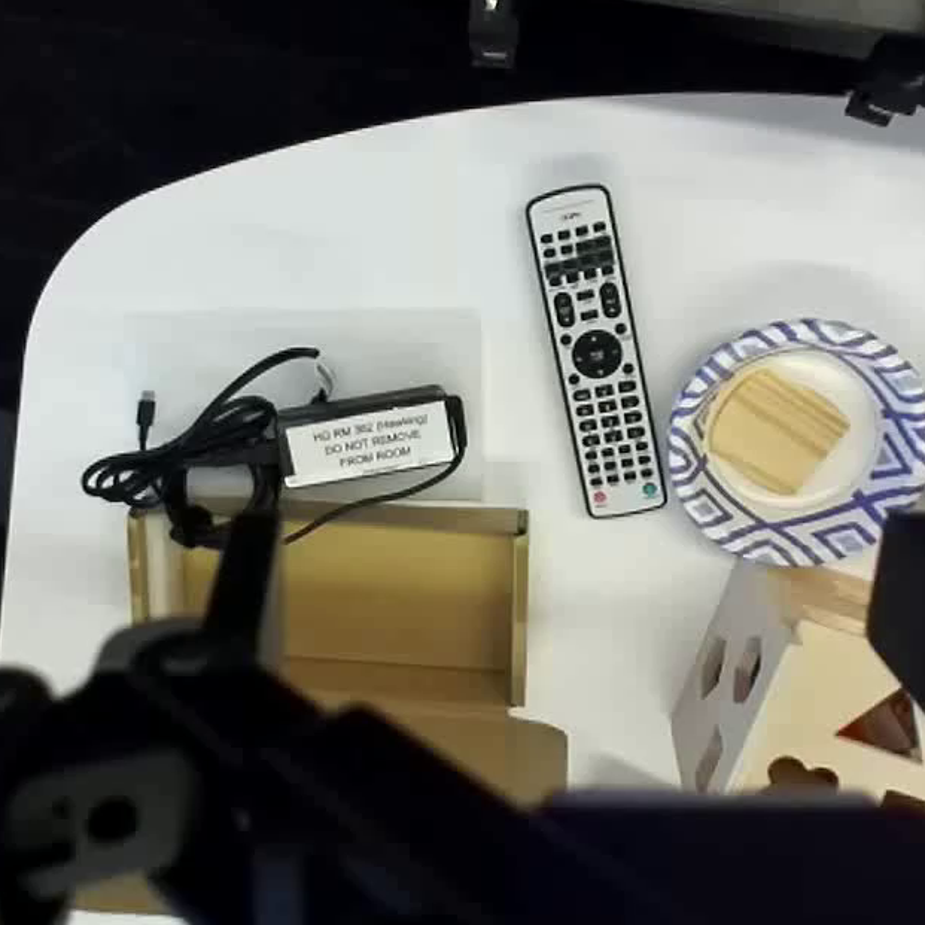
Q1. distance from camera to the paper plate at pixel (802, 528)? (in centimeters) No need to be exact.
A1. 68cm

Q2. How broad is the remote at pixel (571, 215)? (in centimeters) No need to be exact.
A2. 5cm

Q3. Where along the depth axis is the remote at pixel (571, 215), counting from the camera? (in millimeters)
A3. 651mm

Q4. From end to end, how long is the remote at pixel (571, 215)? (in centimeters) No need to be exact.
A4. 21cm

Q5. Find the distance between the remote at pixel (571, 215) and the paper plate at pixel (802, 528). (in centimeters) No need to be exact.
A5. 24cm

